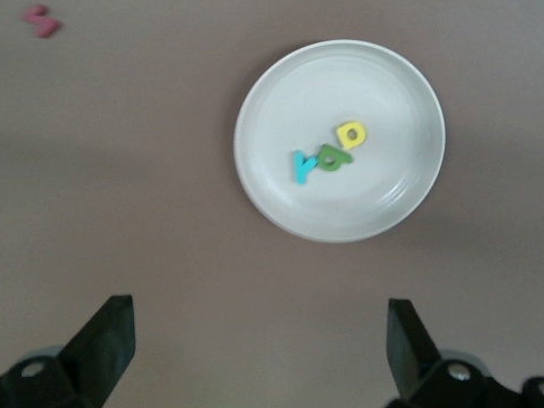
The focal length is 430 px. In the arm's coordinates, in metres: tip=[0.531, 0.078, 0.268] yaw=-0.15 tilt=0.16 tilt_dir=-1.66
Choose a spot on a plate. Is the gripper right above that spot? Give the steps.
Plate: at (331, 84)
Spot straight below the gripper: (276, 136)
Offset right in the picture: about 0.054 m
Offset up in the picture: about 0.051 m
Picture right, in the arm's axes = (cos(yaw), sin(yaw)) = (cos(-0.15), sin(-0.15)) = (0.989, -0.149)
Picture up, in the arm's axes = (-sin(yaw), cos(yaw)) = (0.149, 0.989)
Move = offset right * picture right + offset up * picture up = 0.054 * (0.989, -0.149) + 0.051 * (0.149, 0.989) = (0.061, 0.042) m
Goal = tip + move = (0.531, 0.078) + (0.061, 0.042) = (0.592, 0.120) m
Distance to move = sqrt(0.061^2 + 0.042^2) = 0.074 m
Lined up (within 0.02 m)? 0.074 >= 0.02, so no
